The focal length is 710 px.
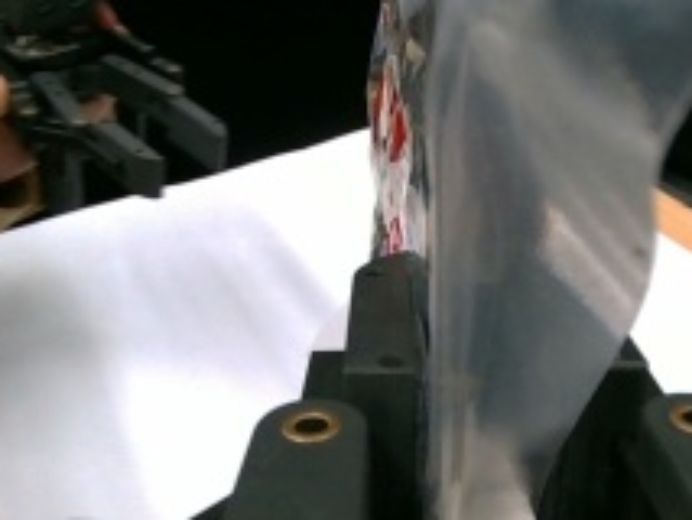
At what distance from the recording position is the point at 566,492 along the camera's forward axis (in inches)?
3.15

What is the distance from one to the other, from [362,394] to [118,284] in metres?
0.514

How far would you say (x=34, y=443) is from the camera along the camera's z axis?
0.444 metres

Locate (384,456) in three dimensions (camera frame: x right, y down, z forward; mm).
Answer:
(5, 22, 80)

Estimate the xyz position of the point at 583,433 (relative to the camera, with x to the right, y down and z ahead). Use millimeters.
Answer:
(27, 20, 78)

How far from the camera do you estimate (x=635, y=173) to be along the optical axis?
61 mm

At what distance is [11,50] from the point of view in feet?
1.198

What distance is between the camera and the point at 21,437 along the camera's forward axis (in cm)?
44.8

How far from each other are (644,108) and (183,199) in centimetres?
62.2

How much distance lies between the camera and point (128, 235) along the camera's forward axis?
24.17 inches

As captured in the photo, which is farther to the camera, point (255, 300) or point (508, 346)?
point (255, 300)

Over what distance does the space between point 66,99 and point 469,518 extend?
1.089ft

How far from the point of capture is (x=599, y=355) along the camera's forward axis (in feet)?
0.226

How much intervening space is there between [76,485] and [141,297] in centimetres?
16.5

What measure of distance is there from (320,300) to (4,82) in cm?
25.2

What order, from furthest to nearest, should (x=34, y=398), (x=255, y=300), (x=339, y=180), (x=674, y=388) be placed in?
(x=339, y=180)
(x=255, y=300)
(x=34, y=398)
(x=674, y=388)

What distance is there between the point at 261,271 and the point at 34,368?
17.2 cm

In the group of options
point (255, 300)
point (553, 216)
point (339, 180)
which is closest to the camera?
point (553, 216)

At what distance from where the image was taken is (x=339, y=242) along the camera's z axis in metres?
0.585

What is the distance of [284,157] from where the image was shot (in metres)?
0.700

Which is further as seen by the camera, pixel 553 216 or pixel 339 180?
pixel 339 180

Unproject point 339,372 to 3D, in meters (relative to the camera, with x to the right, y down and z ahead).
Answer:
(-0.001, 0.014, 0.090)
